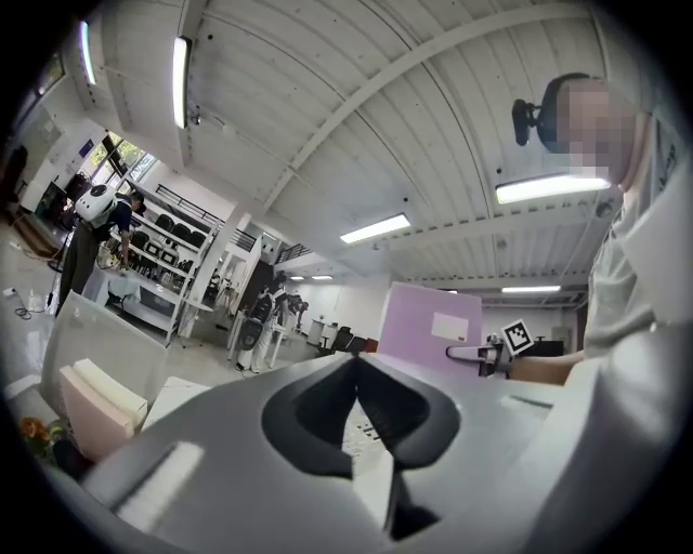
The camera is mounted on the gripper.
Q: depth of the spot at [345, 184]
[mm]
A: 2086 millimeters.
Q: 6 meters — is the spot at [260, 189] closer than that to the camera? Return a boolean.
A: True
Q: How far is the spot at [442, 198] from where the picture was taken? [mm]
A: 1797 millimeters.
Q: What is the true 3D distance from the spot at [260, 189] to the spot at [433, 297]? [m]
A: 3.352 meters.
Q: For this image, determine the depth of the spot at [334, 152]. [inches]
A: 64.8 inches.
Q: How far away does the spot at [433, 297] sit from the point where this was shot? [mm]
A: 380 millimeters.
